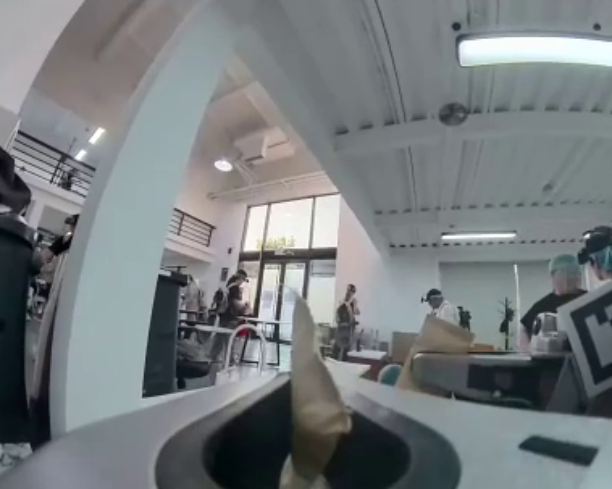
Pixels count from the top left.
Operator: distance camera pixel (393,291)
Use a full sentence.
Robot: Along the camera's viewing axis, pixel (393,291) is 4.95 meters out.
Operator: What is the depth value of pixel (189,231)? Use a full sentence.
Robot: Along the camera's viewing axis, pixel (189,231) is 6.65 meters out.
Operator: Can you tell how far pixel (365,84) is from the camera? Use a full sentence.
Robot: The image puts pixel (365,84) at a depth of 1.67 meters.
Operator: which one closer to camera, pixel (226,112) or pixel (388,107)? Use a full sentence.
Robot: From the camera's viewpoint, the closer of pixel (226,112) and pixel (388,107) is pixel (388,107).
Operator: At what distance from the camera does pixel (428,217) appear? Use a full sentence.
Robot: In camera coordinates, pixel (428,217) has a depth of 3.52 meters.
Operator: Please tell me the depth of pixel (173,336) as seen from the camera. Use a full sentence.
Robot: The camera depth at pixel (173,336) is 1.08 meters.
